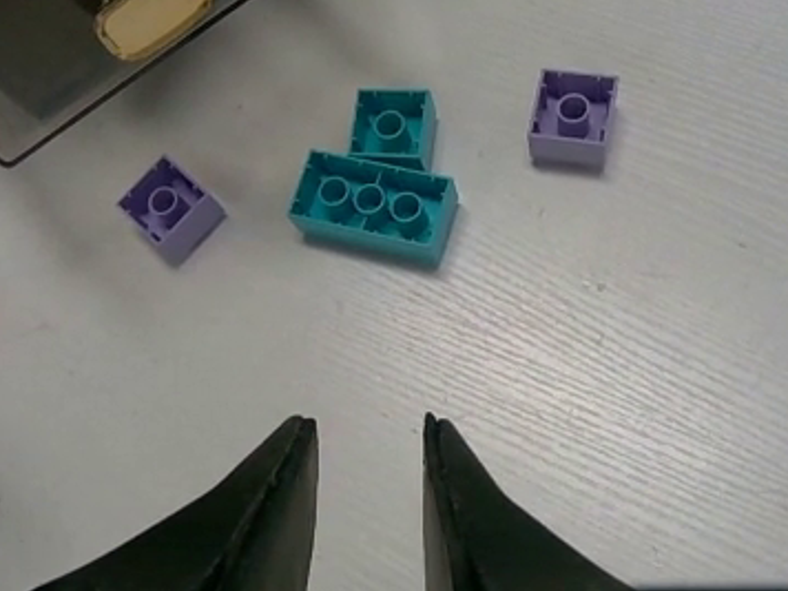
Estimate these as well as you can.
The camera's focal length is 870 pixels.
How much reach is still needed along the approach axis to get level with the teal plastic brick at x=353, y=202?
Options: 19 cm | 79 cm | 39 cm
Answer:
19 cm
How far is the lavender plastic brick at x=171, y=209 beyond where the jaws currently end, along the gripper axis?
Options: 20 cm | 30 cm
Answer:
20 cm
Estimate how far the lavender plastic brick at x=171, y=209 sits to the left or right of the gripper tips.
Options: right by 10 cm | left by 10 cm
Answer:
left by 10 cm
